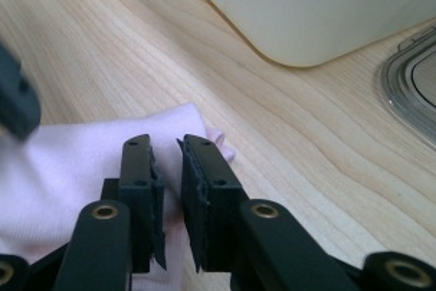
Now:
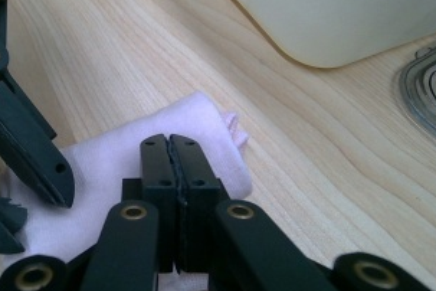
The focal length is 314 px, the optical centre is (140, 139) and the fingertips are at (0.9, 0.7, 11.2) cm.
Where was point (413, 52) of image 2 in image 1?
[396, 44]
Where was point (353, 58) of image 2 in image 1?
[333, 55]
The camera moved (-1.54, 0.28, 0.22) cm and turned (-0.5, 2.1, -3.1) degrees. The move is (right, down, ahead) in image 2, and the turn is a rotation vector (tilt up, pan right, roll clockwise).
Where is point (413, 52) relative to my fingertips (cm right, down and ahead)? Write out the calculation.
In image 1: (396, 44)
Lens distortion: small
With the camera's turn undone = (396, 44) rotated by (0.5, -2.1, 3.1) degrees = (383, 57)
Disparity in x = 383 - 413 = -30 px
Pixels from centre = 383 - 140 = 243 px
Depth = (focal length * move right - pixels from centre * move ahead) / disparity = (314 * (-1.54) - 243 * 0.22) / (-30) = (-483.56 - 53.46) / (-30) = -537.02 / (-30) = 17.9 cm
Right of the camera = (x - centre x) * depth / focal length = (413 - 140) * 17.9 / 314 = 15.6 cm
Down from the camera = (y - centre y) * depth / focal length = (52 - 139) * 17.9 / 314 = -5.0 cm
From the fingertips = (right, down, depth) - fingertips = (15.6, -5.0, 17.9) - (0.9, 0.7, 11.2) = (14.7, -5.7, 6.7) cm
If I closed now, would that point be between the fingertips? no
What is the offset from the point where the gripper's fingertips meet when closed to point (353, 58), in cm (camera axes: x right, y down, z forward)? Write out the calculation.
In image 1: (333, 55)
Lens distortion: small
With the camera's turn undone = (333, 55) rotated by (0.5, -2.1, 3.1) degrees = (322, 64)
Disparity in x = 322 - 353 = -31 px
Pixels from centre = 322 - 140 = 182 px
Depth = (focal length * move right - pixels from centre * move ahead) / disparity = (314 * (-1.54) - 182 * 0.22) / (-31) = (-483.56 - 40.04) / (-31) = -523.6 / (-31) = 16.9 cm
Right of the camera = (x - centre x) * depth / focal length = (353 - 140) * 16.9 / 314 = 11.5 cm
Down from the camera = (y - centre y) * depth / focal length = (58 - 139) * 16.9 / 314 = -4.4 cm
From the fingertips = (right, down, depth) - fingertips = (11.5, -4.4, 16.9) - (0.9, 0.7, 11.2) = (10.6, -5.1, 5.7) cm
If I closed now, would that point be between the fingertips? no
